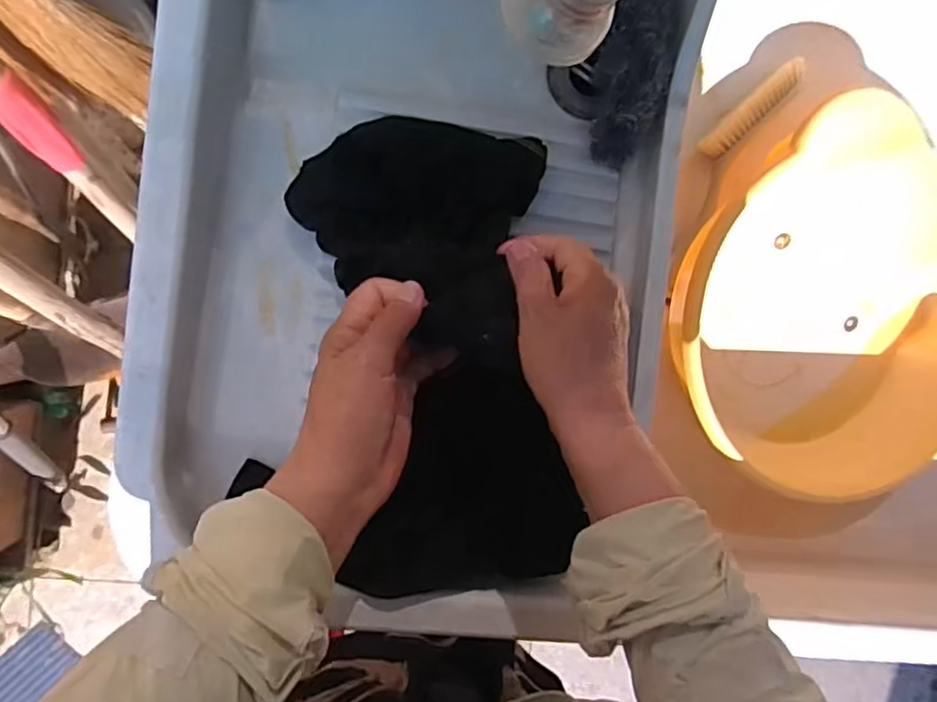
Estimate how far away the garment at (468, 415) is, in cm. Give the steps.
Edge pixels: (405, 117), (459, 590)
Physical size across the view ≈ 31.4 cm
Size in pixels = sqrt((459 - 405)^2 + (590 - 117)^2) = 476 px
Focal length ≈ 650 px
Distance = focal length * physical size / size in pixels = 650 * 31.4 / 476 = 42.9 cm
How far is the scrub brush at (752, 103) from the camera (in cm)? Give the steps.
Edge pixels: (703, 154), (804, 59)
Physical size across the view ≈ 13.0 cm
Size in pixels = sqrt((804 - 703)^2 + (154 - 59)^2) = 139 px
Distance = focal length * physical size / size in pixels = 650 * 13.0 / 139 = 60.8 cm
